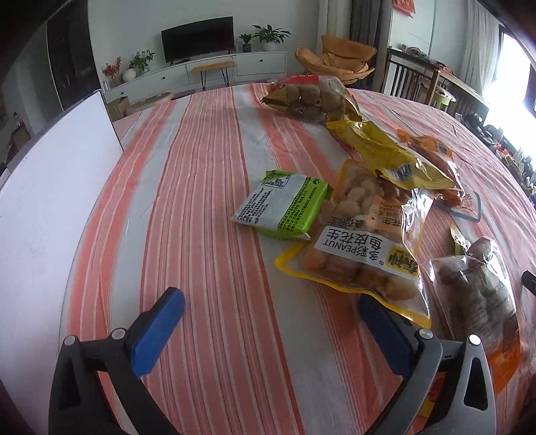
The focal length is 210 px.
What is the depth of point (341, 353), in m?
0.09
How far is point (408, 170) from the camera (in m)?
0.12
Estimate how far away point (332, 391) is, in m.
0.08
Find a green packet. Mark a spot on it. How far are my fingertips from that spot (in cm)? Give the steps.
Where the fingertips would meet: pixel (271, 282), depth ≈ 13.1 cm
Green packet: pixel (283, 206), depth ≈ 13.5 cm
Forward = object depth − fingertip depth = 13.5 − 13.1 = 0.4 cm
Right of the fingertips ≈ 0.8 cm
Down from the fingertips ≈ -5.0 cm
Distance = √(forward² + right² + down²) = √(0.4² + 0.8² + (-5.0)²) = 5.1 cm
